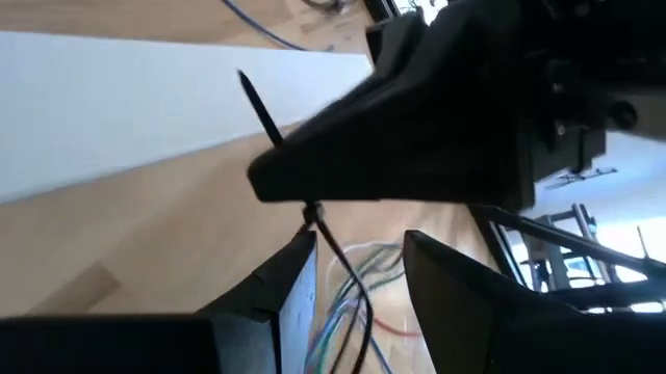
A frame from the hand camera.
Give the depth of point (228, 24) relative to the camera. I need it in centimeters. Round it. Roughly 21 cm
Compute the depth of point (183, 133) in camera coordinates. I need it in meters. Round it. Roughly 0.16 m
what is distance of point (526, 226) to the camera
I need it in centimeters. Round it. Roughly 54 cm
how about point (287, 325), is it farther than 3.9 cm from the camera Yes
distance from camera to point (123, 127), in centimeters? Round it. Roughly 13 cm
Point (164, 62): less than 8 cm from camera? No
